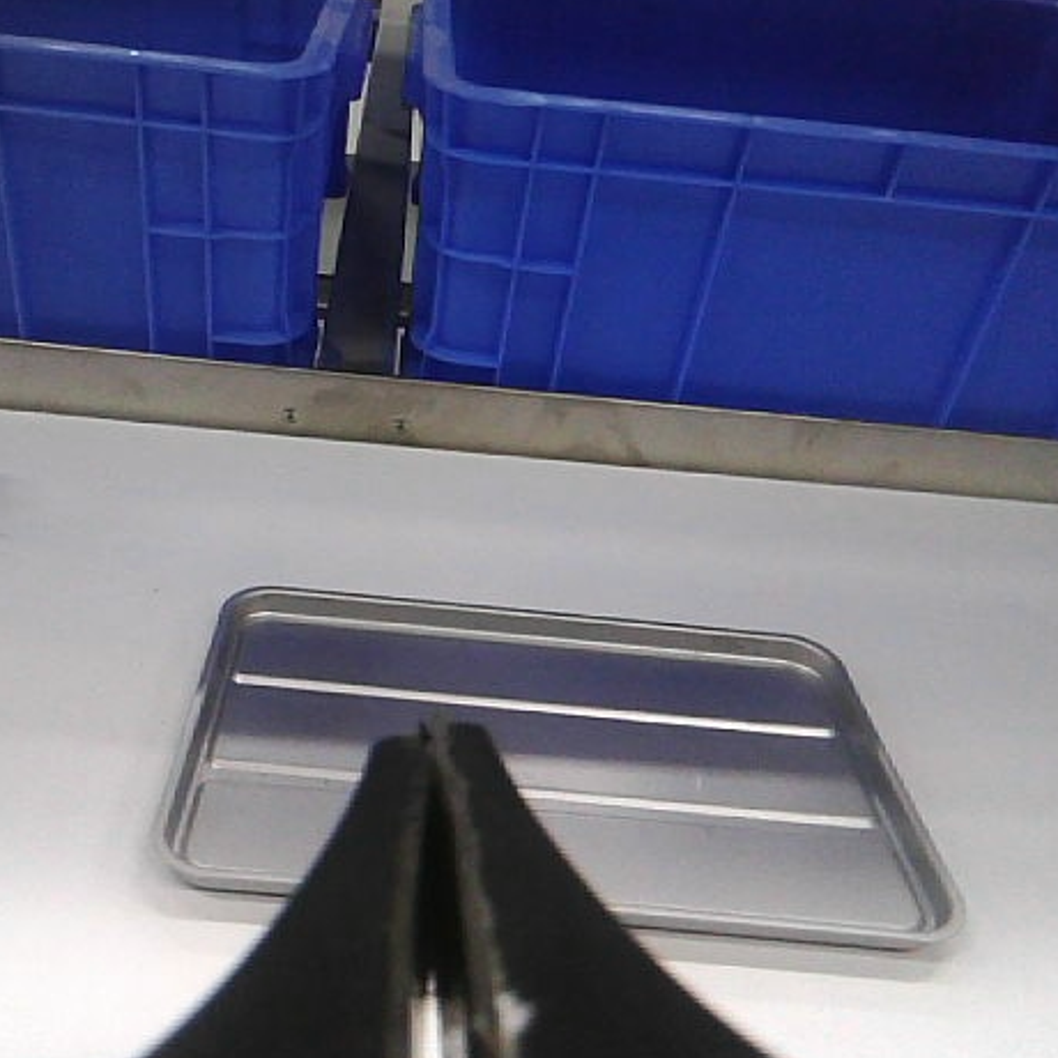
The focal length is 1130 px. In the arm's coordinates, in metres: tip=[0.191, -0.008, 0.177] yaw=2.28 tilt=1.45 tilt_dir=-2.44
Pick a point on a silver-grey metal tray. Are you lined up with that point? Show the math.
Silver-grey metal tray: pixel (707, 769)
Where the gripper would land, going straight down: below the image
Gap right in the image: about 0.106 m
Gap up in the image: about 0.216 m
Image right, in the arm's axes = (cos(yaw), sin(yaw)) = (cos(2.28), sin(2.28)) = (-0.651, 0.759)
Image up, in the arm's axes = (-sin(yaw), cos(yaw)) = (-0.759, -0.651)
Move = gap right * image right + gap up * image up = 0.106 * (-0.651, 0.759) + 0.216 * (-0.759, -0.651) = (-0.233, -0.060) m
New position = tip + move = (0.191, -0.008) + (-0.233, -0.060) = (-0.042, -0.068) m
Distance to move = sqrt((-0.233)^2 + (-0.060)^2) = 0.241 m
Lined up (within 0.02 m)? 0.241 >= 0.02, so no
